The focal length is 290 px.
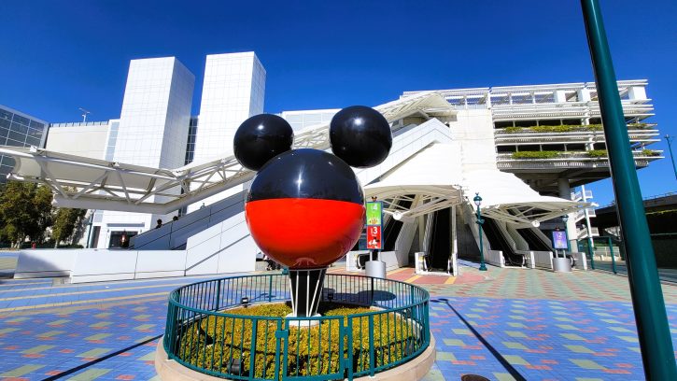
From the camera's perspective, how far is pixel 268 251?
5.30 m

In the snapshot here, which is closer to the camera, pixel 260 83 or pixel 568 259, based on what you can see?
pixel 568 259

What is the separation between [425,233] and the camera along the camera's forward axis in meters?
24.7

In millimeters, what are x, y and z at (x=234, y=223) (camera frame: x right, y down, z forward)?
(-6733, 2153, 19094)

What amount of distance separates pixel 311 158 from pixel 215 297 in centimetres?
744

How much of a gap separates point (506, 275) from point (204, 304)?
1722 cm

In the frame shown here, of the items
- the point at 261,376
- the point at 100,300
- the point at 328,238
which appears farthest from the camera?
the point at 100,300

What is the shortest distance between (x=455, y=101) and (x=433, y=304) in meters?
55.2

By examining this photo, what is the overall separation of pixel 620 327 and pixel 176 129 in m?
51.8

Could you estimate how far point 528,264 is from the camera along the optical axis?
23828mm

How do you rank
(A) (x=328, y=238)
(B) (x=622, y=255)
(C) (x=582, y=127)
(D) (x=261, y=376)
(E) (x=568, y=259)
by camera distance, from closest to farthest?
(D) (x=261, y=376) < (A) (x=328, y=238) < (E) (x=568, y=259) < (B) (x=622, y=255) < (C) (x=582, y=127)

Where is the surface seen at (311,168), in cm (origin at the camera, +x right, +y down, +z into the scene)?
(-48, -39, 516)

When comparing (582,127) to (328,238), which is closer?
(328,238)

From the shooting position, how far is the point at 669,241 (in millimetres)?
23422

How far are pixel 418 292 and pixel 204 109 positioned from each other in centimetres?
4538

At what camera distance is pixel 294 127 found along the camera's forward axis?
162 ft

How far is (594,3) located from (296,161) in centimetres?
421

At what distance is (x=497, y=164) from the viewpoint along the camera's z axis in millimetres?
41562

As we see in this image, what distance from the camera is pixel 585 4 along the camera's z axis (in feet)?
8.80

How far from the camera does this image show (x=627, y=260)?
2.18m

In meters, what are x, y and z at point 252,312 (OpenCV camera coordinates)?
(-2.01, 2.86, 6.89)

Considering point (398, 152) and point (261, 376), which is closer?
point (261, 376)

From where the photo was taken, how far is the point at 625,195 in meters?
2.30
